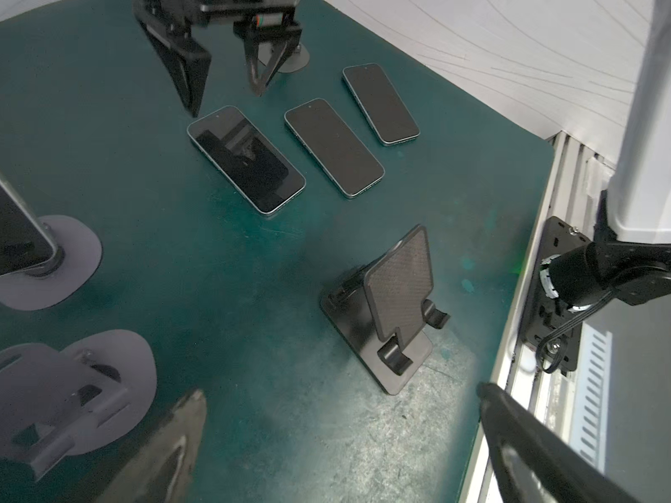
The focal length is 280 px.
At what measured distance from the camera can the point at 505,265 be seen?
0.364 m

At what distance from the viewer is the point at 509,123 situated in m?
0.477

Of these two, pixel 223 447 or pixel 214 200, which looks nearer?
pixel 223 447

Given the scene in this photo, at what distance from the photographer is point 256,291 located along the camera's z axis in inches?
11.43

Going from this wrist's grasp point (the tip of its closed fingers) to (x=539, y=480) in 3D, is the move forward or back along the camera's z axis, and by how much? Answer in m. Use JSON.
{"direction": "back", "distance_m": 0.026}

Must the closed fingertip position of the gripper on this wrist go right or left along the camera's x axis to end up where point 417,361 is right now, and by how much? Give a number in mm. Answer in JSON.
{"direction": "right", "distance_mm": 81}

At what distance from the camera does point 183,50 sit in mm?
210

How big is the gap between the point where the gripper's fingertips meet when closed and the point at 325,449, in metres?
0.192

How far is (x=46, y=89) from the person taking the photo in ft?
1.073

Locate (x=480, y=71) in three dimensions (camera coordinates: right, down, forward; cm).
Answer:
(26.7, -31.1, 50.2)

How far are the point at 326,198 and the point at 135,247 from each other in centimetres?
20.5

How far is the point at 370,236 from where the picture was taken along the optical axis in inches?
13.41

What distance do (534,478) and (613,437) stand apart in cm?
36.0

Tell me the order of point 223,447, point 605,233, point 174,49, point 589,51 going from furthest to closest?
point 589,51 > point 605,233 > point 223,447 > point 174,49

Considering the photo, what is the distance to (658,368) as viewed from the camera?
1.144 ft

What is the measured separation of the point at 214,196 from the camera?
319mm

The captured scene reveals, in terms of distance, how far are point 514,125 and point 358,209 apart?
0.346 metres

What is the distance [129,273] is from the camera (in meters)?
0.273

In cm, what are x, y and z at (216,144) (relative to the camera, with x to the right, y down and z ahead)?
(-14.3, -12.1, 34.0)

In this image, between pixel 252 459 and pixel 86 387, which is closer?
pixel 86 387

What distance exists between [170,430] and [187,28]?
252 millimetres

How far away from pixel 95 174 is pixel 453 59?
58.0 cm

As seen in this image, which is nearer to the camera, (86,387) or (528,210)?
(86,387)

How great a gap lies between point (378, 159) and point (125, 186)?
30.2cm

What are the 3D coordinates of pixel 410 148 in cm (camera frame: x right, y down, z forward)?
(11.1, -14.3, 40.9)

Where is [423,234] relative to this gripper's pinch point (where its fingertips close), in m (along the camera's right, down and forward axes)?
(0.064, -0.060, 0.114)

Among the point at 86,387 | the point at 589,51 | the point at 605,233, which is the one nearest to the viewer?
the point at 86,387
